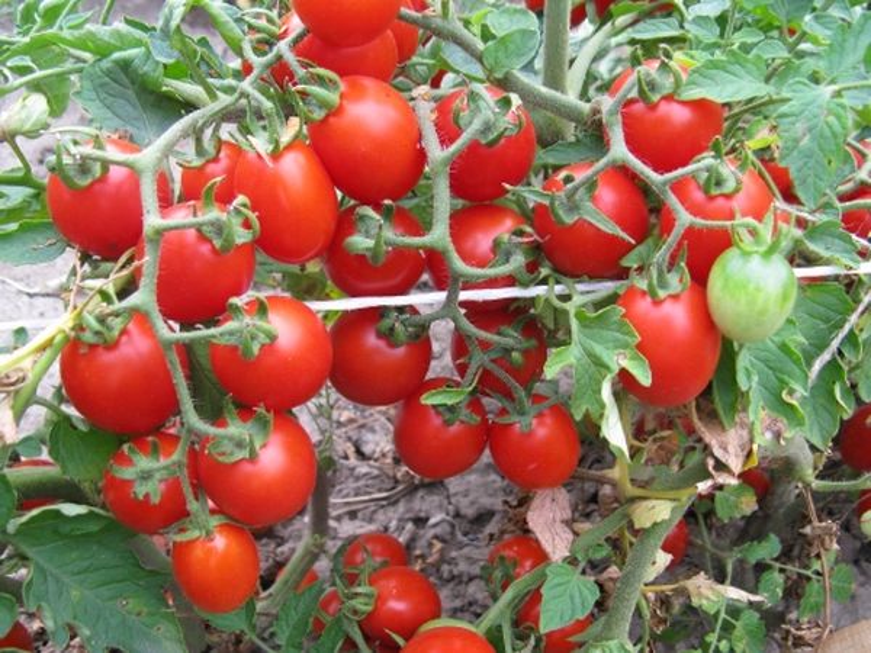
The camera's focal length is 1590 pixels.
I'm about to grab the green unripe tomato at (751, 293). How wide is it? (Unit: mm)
Around 33 mm

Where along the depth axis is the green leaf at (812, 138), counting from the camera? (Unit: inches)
Around 24.6 in

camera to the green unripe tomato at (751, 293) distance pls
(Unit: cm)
Around 59.0 cm

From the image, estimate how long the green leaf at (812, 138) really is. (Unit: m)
Around 0.049 m

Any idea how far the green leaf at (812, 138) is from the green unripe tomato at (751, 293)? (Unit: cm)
Around 7.7 cm

